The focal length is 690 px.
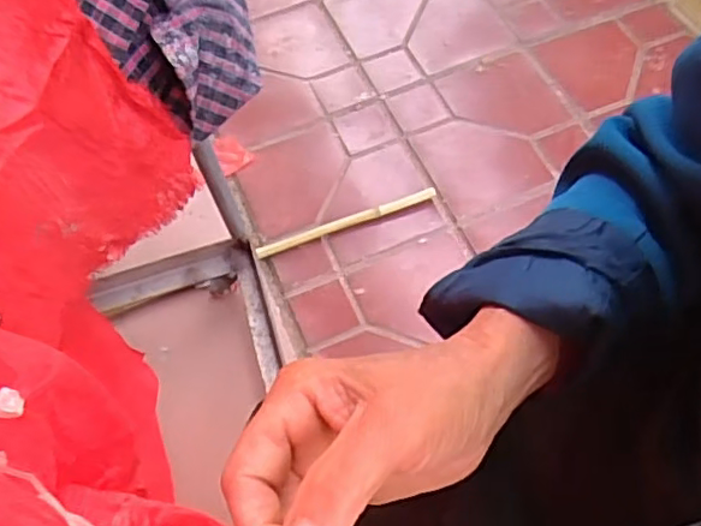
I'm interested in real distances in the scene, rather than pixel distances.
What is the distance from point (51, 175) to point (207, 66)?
0.142 m

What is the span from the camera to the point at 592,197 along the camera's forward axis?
1.174 ft

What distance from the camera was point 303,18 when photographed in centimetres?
143.3

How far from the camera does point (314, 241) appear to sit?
1.154 metres

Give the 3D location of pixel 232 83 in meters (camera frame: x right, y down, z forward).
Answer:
(-0.087, -0.133, 0.504)

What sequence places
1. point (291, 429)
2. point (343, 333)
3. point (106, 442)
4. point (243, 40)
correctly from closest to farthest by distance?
point (291, 429), point (106, 442), point (243, 40), point (343, 333)

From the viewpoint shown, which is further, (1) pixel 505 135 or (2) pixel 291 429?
(1) pixel 505 135

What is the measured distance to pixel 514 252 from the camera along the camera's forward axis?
1.074 feet

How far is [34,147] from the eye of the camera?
39.0 centimetres

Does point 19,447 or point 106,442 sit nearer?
point 19,447

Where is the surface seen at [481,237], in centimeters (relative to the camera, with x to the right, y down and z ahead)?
(21.6, -4.4, 114.2)

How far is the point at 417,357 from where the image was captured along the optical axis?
0.887 feet

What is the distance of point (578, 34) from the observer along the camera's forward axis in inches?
54.59

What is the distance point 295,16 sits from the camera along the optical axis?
1.437 meters

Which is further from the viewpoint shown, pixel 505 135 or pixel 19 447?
pixel 505 135

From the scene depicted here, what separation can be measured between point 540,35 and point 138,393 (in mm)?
1034

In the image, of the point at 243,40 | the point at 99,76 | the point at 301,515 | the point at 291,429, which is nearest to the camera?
the point at 301,515

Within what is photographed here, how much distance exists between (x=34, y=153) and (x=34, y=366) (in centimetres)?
16.4

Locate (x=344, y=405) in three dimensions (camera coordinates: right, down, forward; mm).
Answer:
(-2, 52, 257)

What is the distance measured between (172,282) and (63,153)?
665 millimetres

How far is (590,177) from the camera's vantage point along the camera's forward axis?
1.230 ft

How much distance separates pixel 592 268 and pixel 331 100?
41.81 inches

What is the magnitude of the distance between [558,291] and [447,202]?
34.85 inches
